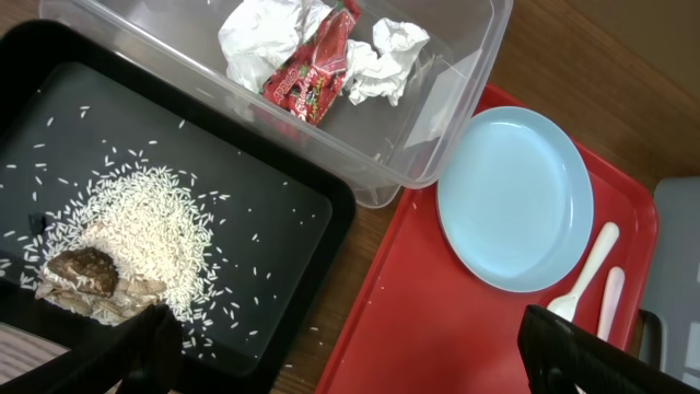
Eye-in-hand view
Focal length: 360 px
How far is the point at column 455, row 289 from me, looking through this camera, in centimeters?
About 34.3 cm from the camera.
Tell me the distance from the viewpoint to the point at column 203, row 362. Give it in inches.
10.9 in or so.
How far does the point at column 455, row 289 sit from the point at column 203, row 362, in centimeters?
Close to 23.0 cm.
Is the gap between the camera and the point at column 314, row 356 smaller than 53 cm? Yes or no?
Yes
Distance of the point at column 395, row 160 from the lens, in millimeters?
Close to 323 mm.
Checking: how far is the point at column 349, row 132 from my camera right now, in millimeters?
It's about 325 mm away.
